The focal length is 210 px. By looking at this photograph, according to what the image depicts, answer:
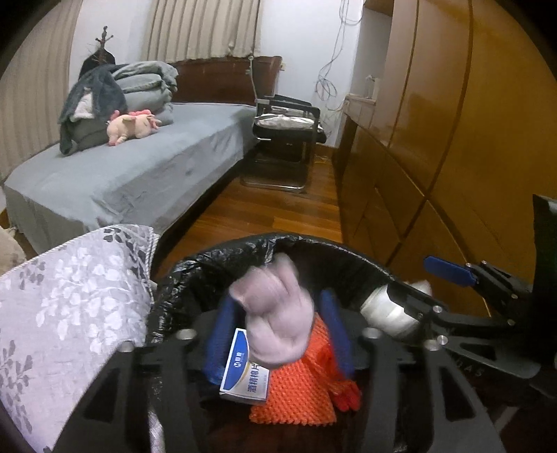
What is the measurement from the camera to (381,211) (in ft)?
2.259

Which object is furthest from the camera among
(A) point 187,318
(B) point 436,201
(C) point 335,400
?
(B) point 436,201

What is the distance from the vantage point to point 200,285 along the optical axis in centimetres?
22.9

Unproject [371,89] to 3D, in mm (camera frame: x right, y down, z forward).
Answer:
(839, -1331, 1439)

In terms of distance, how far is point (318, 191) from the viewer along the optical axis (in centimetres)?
157.4

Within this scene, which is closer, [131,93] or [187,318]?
[187,318]

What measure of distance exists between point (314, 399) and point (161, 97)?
1477 mm

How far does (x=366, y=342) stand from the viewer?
6.8 cm

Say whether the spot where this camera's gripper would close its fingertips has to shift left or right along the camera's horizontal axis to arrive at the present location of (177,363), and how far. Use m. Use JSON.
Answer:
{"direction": "left", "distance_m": 0.032}

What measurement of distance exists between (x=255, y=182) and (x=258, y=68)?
4.289ft

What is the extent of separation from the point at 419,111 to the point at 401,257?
435 mm

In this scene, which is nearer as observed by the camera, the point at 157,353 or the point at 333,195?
the point at 157,353

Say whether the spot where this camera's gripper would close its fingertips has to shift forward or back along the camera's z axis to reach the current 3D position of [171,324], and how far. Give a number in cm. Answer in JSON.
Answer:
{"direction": "forward", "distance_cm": 4.5}

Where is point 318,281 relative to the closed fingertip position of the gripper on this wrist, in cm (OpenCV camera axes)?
(6.3, 3.5, 19.6)

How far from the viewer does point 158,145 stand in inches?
29.77

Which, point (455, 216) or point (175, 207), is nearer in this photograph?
point (455, 216)

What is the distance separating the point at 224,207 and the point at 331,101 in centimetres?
158.4

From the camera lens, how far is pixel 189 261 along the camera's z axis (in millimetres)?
229

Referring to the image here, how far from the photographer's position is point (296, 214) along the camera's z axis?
51.22 inches

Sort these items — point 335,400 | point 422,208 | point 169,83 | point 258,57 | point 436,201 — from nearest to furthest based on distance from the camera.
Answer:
1. point 335,400
2. point 436,201
3. point 422,208
4. point 169,83
5. point 258,57

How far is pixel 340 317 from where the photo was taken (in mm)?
90

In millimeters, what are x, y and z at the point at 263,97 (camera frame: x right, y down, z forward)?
(-102, -918, 1180)

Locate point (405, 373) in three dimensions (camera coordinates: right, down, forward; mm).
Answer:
(46, 50, 56)

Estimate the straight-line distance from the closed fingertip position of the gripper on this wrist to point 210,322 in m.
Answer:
0.056

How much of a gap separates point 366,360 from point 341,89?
2.342 metres

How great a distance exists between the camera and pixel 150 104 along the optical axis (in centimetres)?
91.3

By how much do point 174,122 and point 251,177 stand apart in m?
0.704
